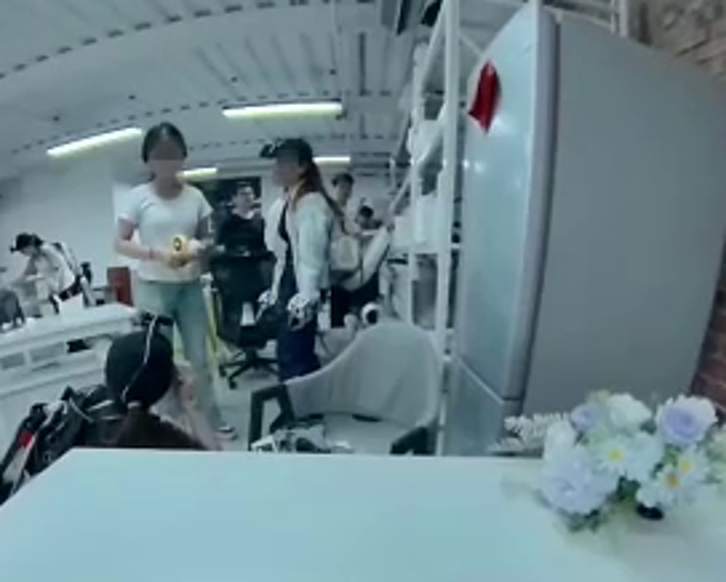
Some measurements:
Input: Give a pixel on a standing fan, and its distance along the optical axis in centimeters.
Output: I don't see a standing fan.
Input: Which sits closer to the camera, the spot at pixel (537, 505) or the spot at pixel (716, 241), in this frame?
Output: The spot at pixel (537, 505) is nearer the lens.
